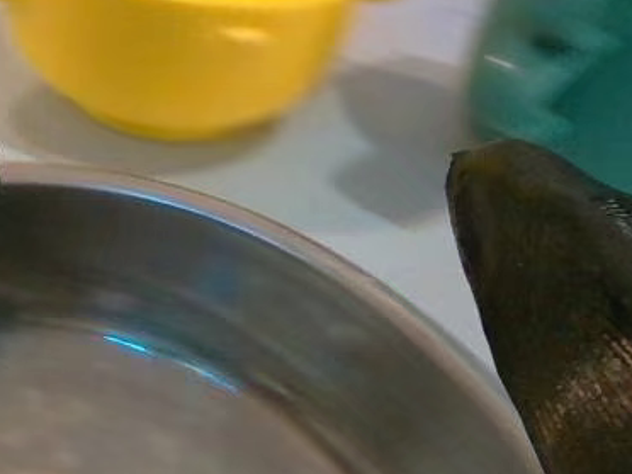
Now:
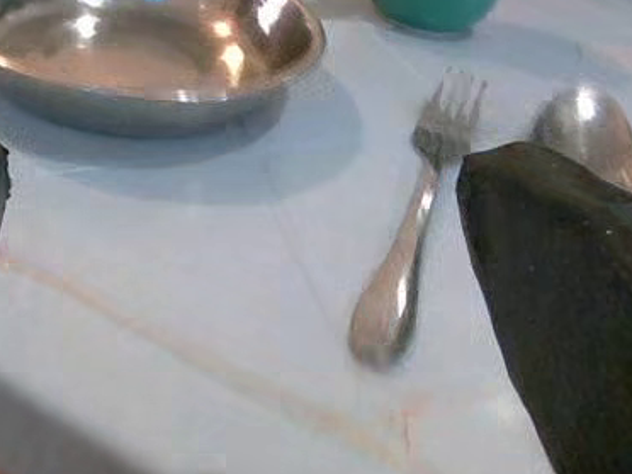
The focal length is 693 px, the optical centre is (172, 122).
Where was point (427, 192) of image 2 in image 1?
out of view
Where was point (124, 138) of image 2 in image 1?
out of view
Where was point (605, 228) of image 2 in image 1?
on the gripper
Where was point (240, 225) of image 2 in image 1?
out of view
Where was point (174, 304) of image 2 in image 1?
out of view
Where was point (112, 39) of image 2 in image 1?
out of view
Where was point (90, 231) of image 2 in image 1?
out of view
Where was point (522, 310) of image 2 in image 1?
on the gripper
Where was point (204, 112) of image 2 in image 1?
out of view
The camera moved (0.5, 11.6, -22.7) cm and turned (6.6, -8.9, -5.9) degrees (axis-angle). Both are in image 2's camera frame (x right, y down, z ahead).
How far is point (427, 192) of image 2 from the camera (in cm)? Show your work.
Match in image 1: out of view, so can't triangulate
Estimated depth: about 24.7 cm
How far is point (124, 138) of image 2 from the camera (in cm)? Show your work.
Match in image 1: out of view, so can't triangulate
Estimated depth: about 24.5 cm
